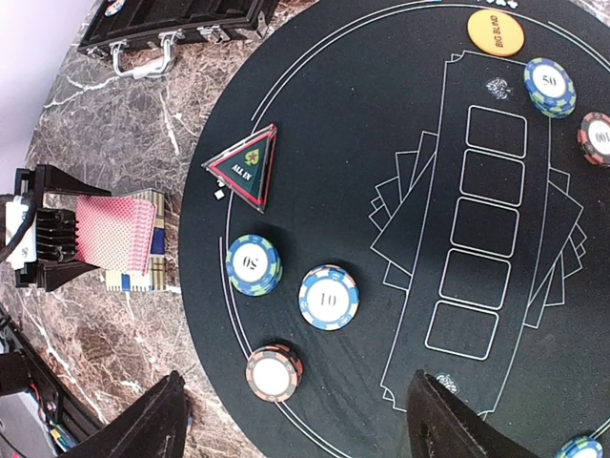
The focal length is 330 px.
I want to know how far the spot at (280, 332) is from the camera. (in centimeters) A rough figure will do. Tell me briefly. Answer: The range from the camera to the spot at (280, 332) is 23 cm.
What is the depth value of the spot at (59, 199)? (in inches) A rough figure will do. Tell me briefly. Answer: The spot at (59, 199) lies at roughly 14 in from the camera.
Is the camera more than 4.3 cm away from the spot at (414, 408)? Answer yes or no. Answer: yes
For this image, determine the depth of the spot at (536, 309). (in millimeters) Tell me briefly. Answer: From the viewpoint of this photo, the spot at (536, 309) is 176 mm away.
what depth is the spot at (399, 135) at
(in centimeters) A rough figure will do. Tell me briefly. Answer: The spot at (399, 135) has a depth from the camera of 22 cm.
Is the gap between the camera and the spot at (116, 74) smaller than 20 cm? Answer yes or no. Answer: no
